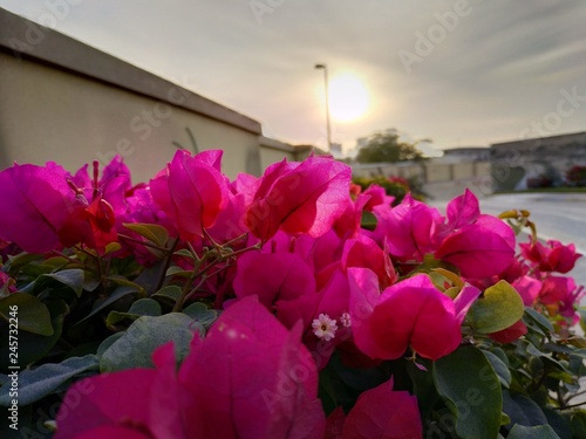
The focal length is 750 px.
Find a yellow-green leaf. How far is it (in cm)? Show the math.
Position in the image: (496, 308)
Opposite edges: (472, 327), (518, 293)
Size in pixels = sqrt((518 - 472)^2 + (327 - 293)^2) = 57 px
Real size: about 2.6 cm
Distance from the camera = focal length * real size / size in pixels = 750 * 2.6 / 57 = 34.2 cm
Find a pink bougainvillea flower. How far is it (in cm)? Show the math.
Position in the image: (406, 316)
Opposite edges: (351, 309), (461, 323)
Size in pixels = sqrt((461 - 351)^2 + (323 - 309)^2) = 111 px
Real size: about 4.5 cm
Distance from the camera = focal length * real size / size in pixels = 750 * 4.5 / 111 = 30.4 cm
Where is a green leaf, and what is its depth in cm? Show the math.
Position in the image: (149, 341)
Opposite edges: (100, 362), (196, 322)
Size in pixels = sqrt((196 - 100)^2 + (362 - 322)^2) = 104 px
Real size: about 4.0 cm
Distance from the camera = focal length * real size / size in pixels = 750 * 4.0 / 104 = 28.8 cm
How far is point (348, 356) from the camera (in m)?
0.33
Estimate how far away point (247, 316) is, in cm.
25.1
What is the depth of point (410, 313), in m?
0.31
